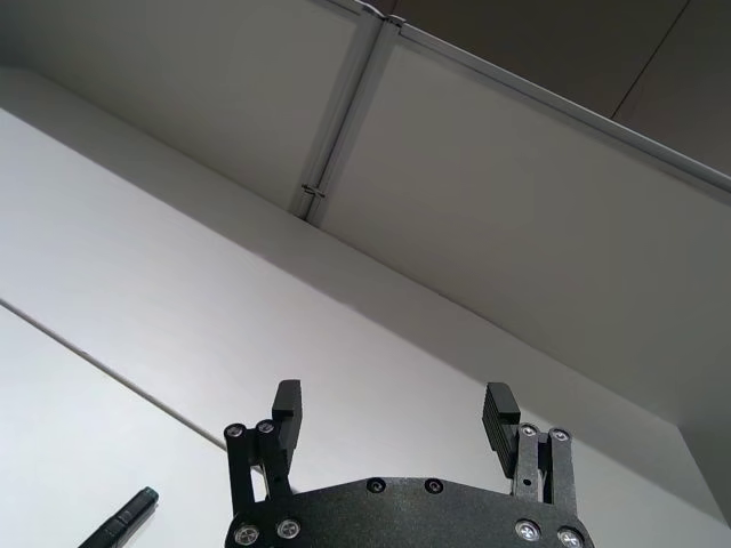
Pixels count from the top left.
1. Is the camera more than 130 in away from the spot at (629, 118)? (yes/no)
No.
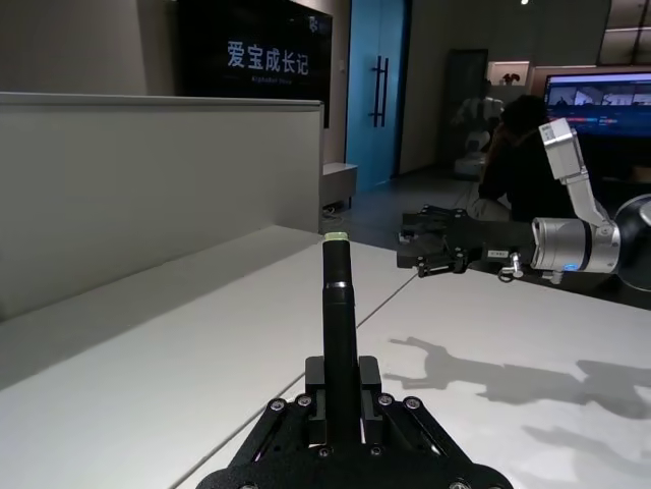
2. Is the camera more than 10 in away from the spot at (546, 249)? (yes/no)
Yes.
